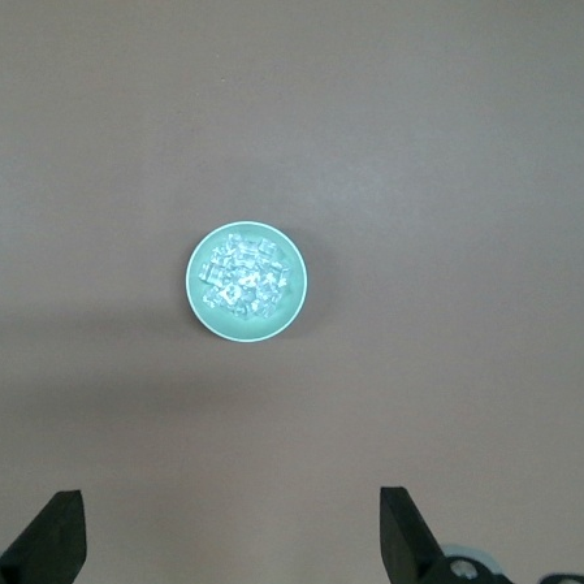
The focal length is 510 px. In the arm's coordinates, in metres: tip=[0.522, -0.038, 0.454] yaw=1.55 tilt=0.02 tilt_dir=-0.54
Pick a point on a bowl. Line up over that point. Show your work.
Bowl: at (297, 306)
Going straight down, the gripper lands at: (256, 315)
Error right in the picture ≈ 0.047 m
Error up in the picture ≈ 0.013 m
Picture right, in the arm's axes = (cos(yaw), sin(yaw)) = (cos(1.55), sin(1.55)) = (0.021, 1.000)
Picture up, in the arm's axes = (-sin(yaw), cos(yaw)) = (-1.000, 0.021)
Move = error right · picture right + error up · picture up = 0.047 · (0.021, 1.000) + 0.013 · (-1.000, 0.021) = (-0.012, 0.047) m
New position = tip + move = (0.522, -0.038) + (-0.012, 0.047) = (0.510, 0.009) m
Distance to move = √((-0.012)² + 0.047²) = 0.049 m
Already lined up (within 0.02 m)? 0.049 ≥ 0.02, so no
